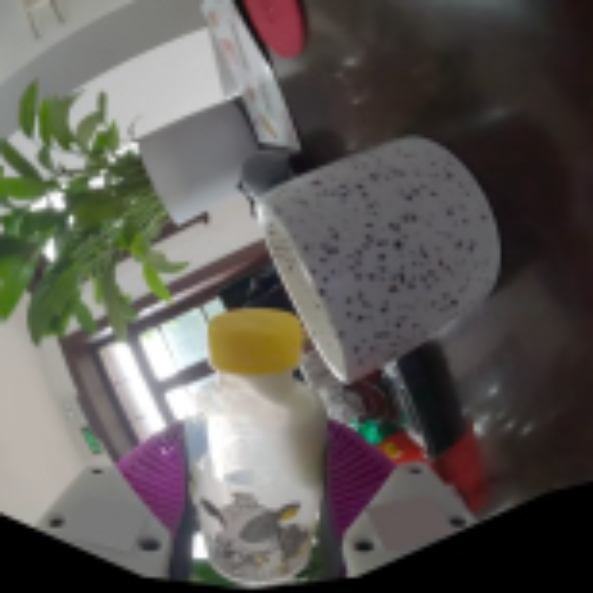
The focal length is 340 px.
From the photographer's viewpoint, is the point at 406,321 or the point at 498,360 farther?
the point at 498,360

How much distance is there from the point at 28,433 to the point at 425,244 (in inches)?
138.76

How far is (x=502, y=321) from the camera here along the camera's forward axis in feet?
0.47

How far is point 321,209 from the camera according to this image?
0.12m

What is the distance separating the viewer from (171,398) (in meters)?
3.48

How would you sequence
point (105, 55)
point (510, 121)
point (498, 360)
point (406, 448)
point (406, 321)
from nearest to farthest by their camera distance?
point (510, 121) → point (406, 321) → point (498, 360) → point (406, 448) → point (105, 55)

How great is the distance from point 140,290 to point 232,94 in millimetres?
3063

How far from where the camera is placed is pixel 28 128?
15.21 inches

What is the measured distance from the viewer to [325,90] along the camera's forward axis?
0.641ft

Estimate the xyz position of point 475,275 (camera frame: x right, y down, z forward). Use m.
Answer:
(0.077, -0.008, 0.129)

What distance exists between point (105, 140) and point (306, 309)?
0.62 m

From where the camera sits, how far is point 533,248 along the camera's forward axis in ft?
0.34

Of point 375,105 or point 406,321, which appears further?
point 375,105

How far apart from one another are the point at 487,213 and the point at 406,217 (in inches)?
1.49

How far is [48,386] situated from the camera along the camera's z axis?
112.42 inches

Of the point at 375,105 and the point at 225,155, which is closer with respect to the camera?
the point at 375,105

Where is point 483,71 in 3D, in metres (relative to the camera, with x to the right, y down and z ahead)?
(0.067, -0.074, 0.080)

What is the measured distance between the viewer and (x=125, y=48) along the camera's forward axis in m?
0.78

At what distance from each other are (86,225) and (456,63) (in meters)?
0.45

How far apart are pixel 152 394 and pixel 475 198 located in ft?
12.72

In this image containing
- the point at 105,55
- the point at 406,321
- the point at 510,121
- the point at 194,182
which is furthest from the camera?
the point at 105,55

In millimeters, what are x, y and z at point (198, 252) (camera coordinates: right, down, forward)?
(-964, -439, 3217)

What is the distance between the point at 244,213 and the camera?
3.29 metres
